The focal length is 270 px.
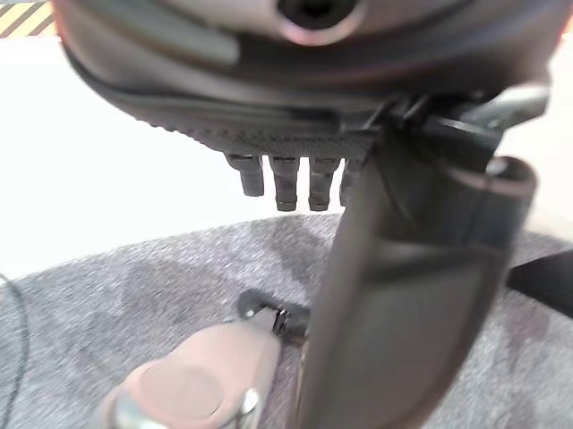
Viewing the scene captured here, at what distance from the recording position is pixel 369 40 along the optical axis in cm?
4.3

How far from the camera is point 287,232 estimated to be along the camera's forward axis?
0.557m

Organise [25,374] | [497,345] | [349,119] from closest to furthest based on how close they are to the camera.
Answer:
[349,119], [25,374], [497,345]

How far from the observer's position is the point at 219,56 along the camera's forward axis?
46mm

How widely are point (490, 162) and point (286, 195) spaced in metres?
0.145

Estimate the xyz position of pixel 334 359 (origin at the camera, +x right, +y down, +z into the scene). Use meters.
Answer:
(0.011, 0.043, 0.087)

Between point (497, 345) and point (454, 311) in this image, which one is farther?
point (497, 345)

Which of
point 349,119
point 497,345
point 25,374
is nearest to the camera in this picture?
point 349,119

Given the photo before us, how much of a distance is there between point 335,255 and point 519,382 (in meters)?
0.728

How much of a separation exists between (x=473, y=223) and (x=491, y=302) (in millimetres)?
24

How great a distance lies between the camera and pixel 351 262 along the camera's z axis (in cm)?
7.7

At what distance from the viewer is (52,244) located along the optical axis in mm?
505

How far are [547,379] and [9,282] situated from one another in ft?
3.582

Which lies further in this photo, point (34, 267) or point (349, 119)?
point (34, 267)

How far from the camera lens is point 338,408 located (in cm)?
9.8

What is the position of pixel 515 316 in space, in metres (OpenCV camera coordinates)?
(0.462, 0.196, 0.575)

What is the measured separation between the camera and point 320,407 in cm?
10.6

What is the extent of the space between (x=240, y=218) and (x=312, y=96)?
51.1 cm

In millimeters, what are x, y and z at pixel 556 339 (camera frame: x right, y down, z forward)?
(561, 248, 580)

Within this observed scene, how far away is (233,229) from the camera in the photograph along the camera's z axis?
54.6 centimetres

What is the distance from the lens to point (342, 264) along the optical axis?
0.080 meters

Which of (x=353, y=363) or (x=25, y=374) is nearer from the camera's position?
(x=353, y=363)

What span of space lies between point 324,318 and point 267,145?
0.190ft
